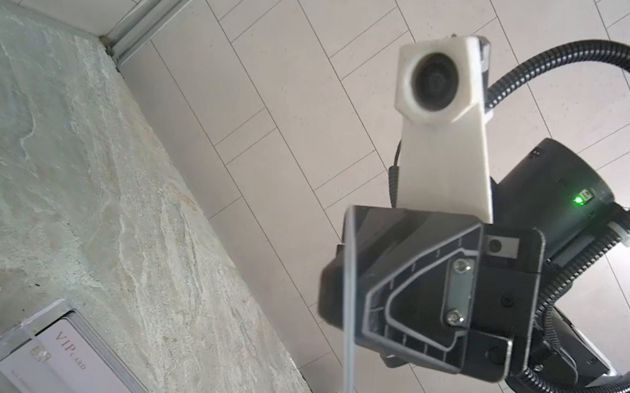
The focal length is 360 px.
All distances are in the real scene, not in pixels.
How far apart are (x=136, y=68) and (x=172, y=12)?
0.369 feet

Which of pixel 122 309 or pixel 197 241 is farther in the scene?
pixel 197 241

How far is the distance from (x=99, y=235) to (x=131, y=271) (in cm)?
4.9

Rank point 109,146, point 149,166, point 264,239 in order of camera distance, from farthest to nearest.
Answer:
point 264,239
point 149,166
point 109,146

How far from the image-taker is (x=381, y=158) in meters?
0.625

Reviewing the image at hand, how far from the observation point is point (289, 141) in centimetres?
65.9

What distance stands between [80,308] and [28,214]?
9.7cm

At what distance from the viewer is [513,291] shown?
173 millimetres

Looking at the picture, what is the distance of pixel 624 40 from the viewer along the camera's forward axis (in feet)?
1.712

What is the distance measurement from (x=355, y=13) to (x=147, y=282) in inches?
18.97

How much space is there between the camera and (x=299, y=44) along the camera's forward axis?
0.632 m

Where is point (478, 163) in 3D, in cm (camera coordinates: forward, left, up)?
(18.8, -8.8, 1.6)

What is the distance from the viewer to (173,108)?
0.688m

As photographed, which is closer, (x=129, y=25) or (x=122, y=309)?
(x=122, y=309)

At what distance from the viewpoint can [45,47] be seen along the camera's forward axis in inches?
20.19

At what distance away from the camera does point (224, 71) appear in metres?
0.665

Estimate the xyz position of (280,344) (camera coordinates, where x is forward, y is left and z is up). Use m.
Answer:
(0.611, 0.060, -0.245)

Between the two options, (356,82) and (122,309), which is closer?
(122,309)

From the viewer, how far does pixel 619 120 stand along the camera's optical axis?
533mm

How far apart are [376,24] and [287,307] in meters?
0.491

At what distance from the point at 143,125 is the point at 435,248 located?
22.70 inches

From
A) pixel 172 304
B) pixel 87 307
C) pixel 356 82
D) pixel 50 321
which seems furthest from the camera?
pixel 356 82

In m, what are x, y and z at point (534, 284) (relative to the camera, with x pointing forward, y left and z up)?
(0.170, -0.112, -0.042)
